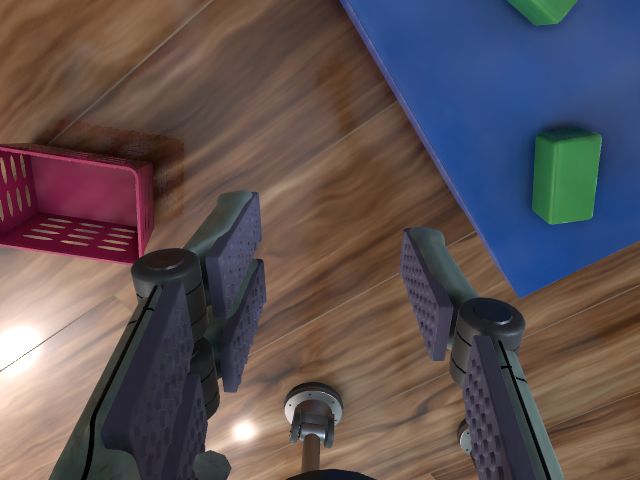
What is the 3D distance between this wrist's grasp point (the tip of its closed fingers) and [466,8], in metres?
0.22

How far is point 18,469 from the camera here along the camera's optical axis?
0.79 meters

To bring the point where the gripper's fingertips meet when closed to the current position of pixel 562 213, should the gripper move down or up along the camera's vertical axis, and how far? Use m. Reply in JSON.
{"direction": "up", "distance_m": 0.029}

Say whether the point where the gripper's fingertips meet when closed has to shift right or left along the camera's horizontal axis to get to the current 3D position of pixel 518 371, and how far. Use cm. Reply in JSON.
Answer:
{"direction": "right", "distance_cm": 3.8}

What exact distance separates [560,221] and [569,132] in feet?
0.20

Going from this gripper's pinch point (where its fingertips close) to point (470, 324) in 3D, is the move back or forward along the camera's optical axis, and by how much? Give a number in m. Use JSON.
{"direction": "back", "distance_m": 0.039}

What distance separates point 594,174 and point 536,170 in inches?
1.41

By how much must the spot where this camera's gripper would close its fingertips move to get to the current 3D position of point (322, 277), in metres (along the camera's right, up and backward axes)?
(0.000, -0.042, -0.444)

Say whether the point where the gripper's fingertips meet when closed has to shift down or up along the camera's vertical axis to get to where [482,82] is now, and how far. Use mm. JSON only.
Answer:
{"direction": "up", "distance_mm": 117}

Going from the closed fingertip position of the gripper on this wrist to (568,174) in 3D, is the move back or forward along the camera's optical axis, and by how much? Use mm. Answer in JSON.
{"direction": "forward", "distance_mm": 138}

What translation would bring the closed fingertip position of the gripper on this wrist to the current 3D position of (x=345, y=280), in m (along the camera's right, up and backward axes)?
(0.032, -0.046, -0.445)

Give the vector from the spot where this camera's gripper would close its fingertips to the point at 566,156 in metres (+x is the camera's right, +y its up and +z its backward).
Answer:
(0.156, 0.065, -0.133)

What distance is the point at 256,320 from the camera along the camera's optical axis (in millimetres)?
141

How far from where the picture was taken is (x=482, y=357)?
84mm

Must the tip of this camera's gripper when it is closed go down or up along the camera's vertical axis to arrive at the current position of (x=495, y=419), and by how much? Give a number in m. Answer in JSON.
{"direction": "down", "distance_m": 0.020}

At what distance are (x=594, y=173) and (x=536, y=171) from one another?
3.6 cm

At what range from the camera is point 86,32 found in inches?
17.73

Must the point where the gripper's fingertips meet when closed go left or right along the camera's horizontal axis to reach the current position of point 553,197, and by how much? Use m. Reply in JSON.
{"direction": "right", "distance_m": 0.155}

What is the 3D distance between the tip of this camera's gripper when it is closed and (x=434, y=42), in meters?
0.21

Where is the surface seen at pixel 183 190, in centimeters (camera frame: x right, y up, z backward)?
(-17.6, 6.4, -52.7)
